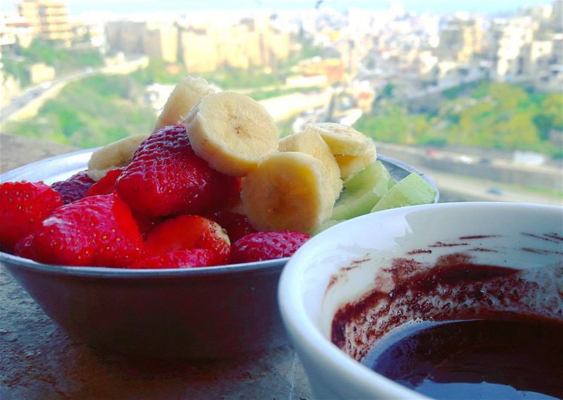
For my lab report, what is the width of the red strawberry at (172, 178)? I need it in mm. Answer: 31mm
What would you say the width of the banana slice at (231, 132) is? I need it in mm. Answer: 33mm
